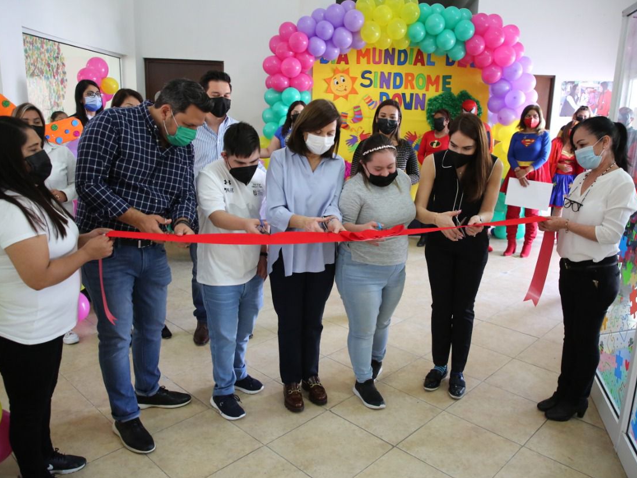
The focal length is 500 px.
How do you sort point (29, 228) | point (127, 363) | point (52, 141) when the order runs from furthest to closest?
1. point (52, 141)
2. point (127, 363)
3. point (29, 228)

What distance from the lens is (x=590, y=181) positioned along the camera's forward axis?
8.05 ft

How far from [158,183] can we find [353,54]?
505 centimetres

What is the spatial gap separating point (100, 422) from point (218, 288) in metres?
0.92

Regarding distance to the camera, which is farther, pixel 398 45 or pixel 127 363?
pixel 398 45

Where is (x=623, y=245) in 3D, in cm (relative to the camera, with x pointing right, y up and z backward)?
(161, -3, -264)

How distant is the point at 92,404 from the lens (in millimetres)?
2669

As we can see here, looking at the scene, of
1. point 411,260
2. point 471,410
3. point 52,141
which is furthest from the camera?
point 411,260

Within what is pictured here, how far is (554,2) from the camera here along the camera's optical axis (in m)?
6.79

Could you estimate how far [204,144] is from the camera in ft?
10.2

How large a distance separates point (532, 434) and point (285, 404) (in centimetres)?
125

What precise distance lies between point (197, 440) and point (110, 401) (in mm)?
440

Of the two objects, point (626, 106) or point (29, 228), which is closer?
point (29, 228)

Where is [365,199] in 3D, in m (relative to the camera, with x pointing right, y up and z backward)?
(0.23, 0.19, -2.44)

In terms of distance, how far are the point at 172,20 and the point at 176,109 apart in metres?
5.40

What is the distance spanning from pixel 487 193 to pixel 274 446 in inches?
64.1

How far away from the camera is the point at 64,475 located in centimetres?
213

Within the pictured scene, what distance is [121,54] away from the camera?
666 centimetres

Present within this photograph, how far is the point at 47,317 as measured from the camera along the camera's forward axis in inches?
68.8

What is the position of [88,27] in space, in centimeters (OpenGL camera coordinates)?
(-261, 240, -571)

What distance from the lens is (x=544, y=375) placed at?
3.09 m

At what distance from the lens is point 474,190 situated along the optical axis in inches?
100

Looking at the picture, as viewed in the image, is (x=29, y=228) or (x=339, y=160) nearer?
(x=29, y=228)
